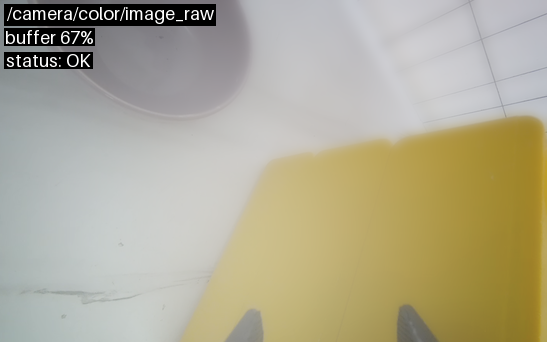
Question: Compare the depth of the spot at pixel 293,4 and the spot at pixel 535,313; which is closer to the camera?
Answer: The spot at pixel 535,313 is in front.

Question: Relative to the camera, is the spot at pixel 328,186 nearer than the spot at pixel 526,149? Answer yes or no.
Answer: No

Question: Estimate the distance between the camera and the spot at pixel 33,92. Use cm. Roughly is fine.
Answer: About 19 centimetres from the camera.

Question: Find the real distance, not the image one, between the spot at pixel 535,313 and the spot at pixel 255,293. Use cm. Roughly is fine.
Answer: About 15 centimetres, straight-line.

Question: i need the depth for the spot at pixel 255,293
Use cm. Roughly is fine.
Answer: That's 18 centimetres.

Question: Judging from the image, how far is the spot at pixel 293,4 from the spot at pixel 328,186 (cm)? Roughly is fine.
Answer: Just about 23 centimetres.

